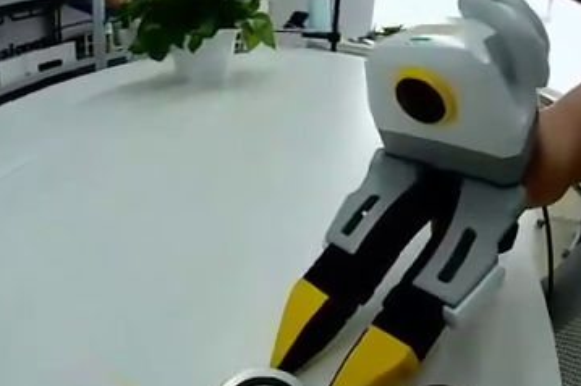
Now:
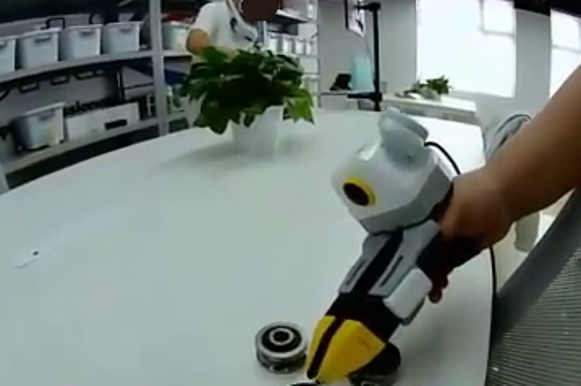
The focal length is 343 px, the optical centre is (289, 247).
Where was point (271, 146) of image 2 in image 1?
[220, 76]
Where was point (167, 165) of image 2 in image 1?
[93, 100]
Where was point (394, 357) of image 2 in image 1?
out of view
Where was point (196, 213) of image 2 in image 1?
[120, 157]
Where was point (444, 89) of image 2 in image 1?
hidden
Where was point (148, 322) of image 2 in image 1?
[35, 352]
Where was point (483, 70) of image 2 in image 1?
hidden
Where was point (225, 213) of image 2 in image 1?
[159, 156]
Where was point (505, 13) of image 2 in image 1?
out of view
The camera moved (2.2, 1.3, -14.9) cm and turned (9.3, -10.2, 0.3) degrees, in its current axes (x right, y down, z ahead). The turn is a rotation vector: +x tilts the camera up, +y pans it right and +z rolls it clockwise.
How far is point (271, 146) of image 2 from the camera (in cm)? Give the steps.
Match in image 1: (220, 76)
Lens distortion: too large to triangulate
Estimated depth ≈ 91.8 cm
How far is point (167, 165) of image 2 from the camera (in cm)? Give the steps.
Match in image 1: (93, 100)
Lens distortion: too large to triangulate
Estimated depth ≈ 84.6 cm
